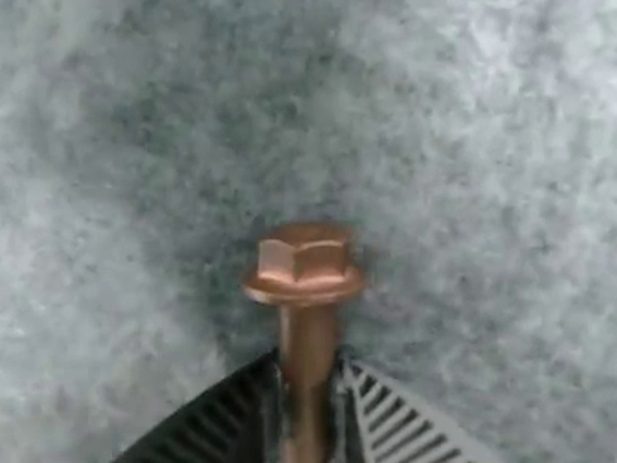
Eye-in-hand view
The camera sees the spot at pixel (138, 117) at a depth of 11.8 cm.
Seen from the camera, the spot at pixel (163, 291) lies at a depth of 12.4 cm.
The spot at pixel (312, 41) has a depth from the camera of 10.7 cm.
The spot at pixel (565, 139) sits 10.1 cm from the camera.
Along the camera's viewing axis, the spot at pixel (256, 312) is 12.1 cm out.
The spot at pixel (555, 342) has a depth from the camera of 10.8 cm.
Measured in 3D, the distance from the spot at pixel (196, 66) to the spot at pixel (555, 342) is 7.4 cm.
